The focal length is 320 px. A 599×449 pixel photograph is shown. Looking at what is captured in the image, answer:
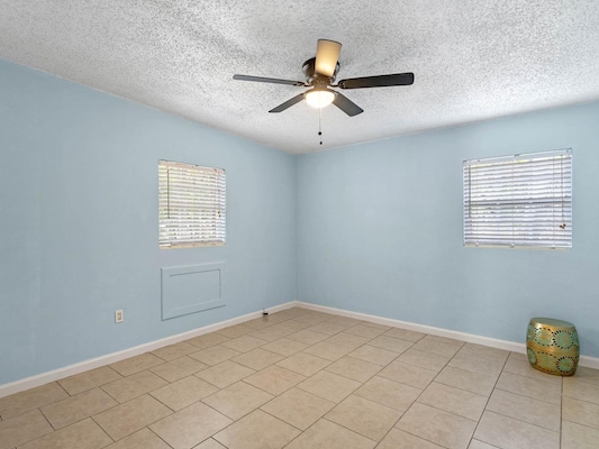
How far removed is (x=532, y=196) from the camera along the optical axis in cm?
362

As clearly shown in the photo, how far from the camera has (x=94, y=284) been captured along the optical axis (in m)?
2.94

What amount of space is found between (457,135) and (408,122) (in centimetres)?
65

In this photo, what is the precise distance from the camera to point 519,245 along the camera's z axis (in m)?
3.68

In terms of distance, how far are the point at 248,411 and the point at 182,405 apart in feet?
1.69

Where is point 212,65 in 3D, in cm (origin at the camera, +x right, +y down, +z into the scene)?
(-69, -125, 248)

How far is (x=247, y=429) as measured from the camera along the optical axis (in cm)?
214

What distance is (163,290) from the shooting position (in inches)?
139

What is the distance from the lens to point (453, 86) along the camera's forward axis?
295cm

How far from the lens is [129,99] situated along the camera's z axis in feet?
10.6

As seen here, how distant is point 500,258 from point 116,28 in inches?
166

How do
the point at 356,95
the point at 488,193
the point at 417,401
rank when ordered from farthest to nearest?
the point at 488,193 > the point at 356,95 > the point at 417,401

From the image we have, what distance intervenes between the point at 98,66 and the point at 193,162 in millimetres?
1499

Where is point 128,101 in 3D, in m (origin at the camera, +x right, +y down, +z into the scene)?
(-1.78, -1.28, 3.23)

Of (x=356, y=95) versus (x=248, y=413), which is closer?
(x=248, y=413)

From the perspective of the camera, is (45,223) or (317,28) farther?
(45,223)

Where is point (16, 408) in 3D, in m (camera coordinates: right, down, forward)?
(-2.10, 1.36, 2.25)

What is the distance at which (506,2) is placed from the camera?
187cm

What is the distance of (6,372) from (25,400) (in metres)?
0.28

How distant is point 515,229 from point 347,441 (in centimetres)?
295

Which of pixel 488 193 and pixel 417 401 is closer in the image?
pixel 417 401

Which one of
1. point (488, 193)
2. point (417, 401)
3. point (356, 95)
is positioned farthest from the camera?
point (488, 193)

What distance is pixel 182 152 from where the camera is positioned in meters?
3.76
